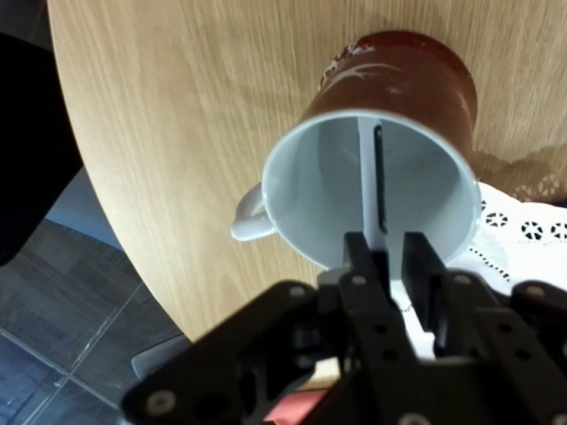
depth from camera for the surface at (264, 225)
Roughly 0.220 metres from the viewpoint.
Please tell me the depth of the surface at (284, 219) as seen from the camera.
Looks like 0.211 metres.
Give the pixel coordinates of the round mug.
(312, 189)
Give me the depth of the scalloped white doily at (559, 254).
The depth is 0.249 metres.
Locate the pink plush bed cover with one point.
No pink plush bed cover in view, so I can't say.
